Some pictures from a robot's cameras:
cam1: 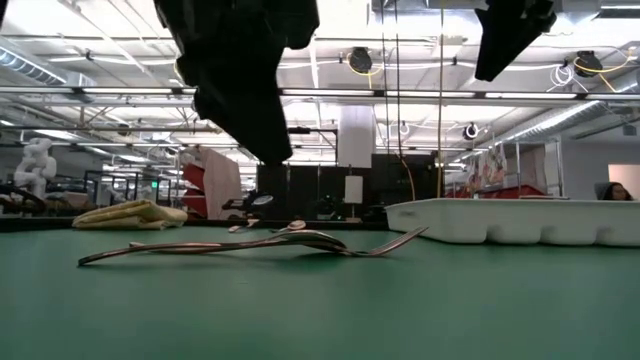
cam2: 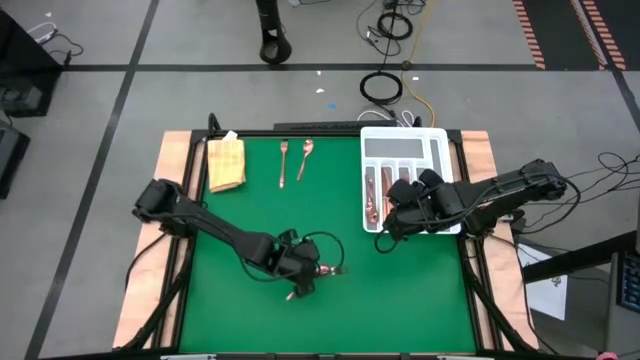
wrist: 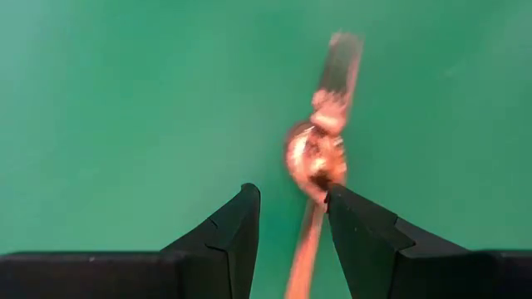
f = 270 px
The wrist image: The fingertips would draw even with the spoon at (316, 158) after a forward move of 2.5 inches.
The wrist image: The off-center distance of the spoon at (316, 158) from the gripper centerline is 0.8 inches right.
